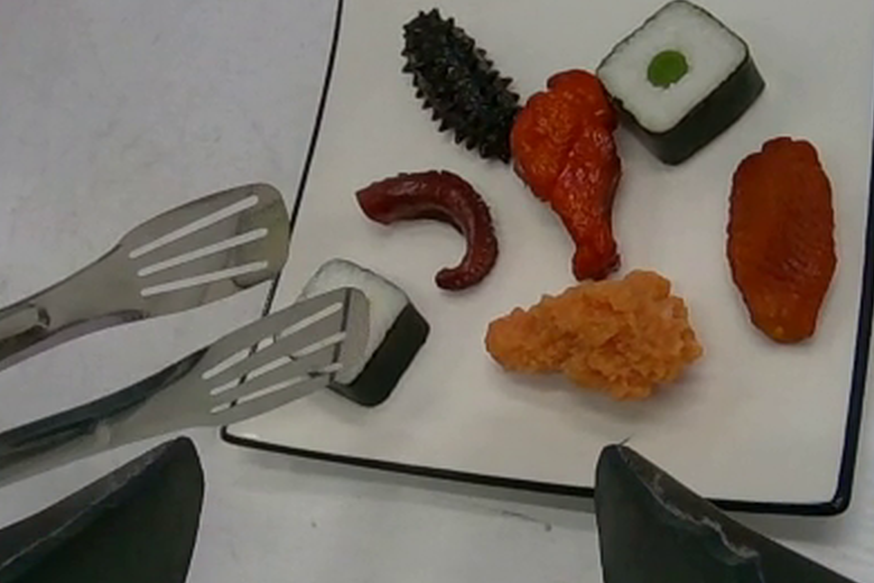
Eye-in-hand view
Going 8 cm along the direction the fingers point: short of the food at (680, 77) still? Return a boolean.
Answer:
true
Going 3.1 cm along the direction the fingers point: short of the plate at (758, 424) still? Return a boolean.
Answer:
true
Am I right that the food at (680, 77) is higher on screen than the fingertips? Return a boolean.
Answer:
true
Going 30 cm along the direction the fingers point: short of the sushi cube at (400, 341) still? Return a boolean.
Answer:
false
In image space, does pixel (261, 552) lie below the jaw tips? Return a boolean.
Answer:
true
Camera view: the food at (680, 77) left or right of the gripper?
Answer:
right
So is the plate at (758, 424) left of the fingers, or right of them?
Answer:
right
